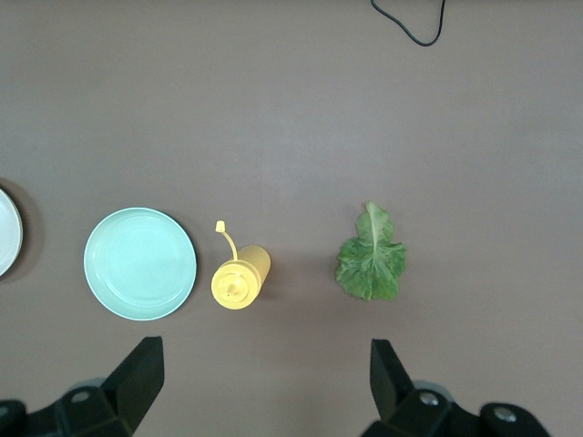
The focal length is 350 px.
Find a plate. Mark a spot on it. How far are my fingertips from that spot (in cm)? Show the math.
Where the fingertips would meet: pixel (270, 348), depth ~ 16.4 cm
Plate: pixel (140, 259), depth ~ 62.2 cm
Forward = object depth - fingertip depth = 62.2 - 16.4 = 45.8 cm
Right of the fingertips ~ -26.0 cm
Down from the fingertips ~ 0.9 cm
Total distance = sqrt(forward**2 + right**2 + down**2) = sqrt(45.8**2 + (-26.0)**2 + 0.9**2) = 52.7 cm
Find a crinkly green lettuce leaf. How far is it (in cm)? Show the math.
Position in the image: (371, 266)
Edges: (361, 298), (384, 211)
Size in the image = sqrt((384 - 361)**2 + (298 - 211)**2) = 90 px
True size ~ 15.5 cm
Distance = focal length * true size / size in the image = 350 * 15.5 / 90 = 60.3 cm
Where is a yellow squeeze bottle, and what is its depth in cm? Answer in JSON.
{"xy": [238, 281], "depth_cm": 44.8}
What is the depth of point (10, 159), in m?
0.626
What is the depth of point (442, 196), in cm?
60.2
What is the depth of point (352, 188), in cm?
60.7
